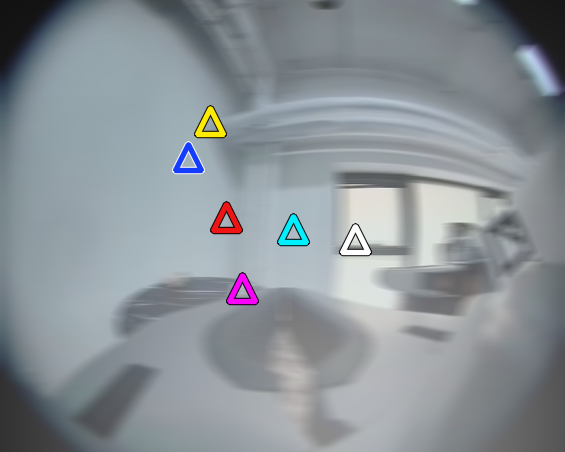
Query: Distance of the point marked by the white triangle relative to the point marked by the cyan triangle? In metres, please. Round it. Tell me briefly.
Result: I get 0.8 m.
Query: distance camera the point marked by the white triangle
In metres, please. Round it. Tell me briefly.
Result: Maybe 1.6 m.
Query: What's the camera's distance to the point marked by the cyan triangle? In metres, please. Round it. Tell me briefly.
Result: Roughly 1.4 m.
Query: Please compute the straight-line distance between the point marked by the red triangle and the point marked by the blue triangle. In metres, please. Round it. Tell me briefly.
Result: Looks like 0.7 m.
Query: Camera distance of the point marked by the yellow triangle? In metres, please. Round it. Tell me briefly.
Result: Maybe 1.1 m.
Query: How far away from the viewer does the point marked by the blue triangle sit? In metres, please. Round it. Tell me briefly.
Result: 0.9 m.
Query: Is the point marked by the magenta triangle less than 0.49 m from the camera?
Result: No.
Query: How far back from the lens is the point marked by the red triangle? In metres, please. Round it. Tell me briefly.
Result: The point marked by the red triangle sits about 1.5 m away.
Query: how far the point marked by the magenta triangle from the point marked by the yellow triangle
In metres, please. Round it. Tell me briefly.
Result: roughly 1.5 m
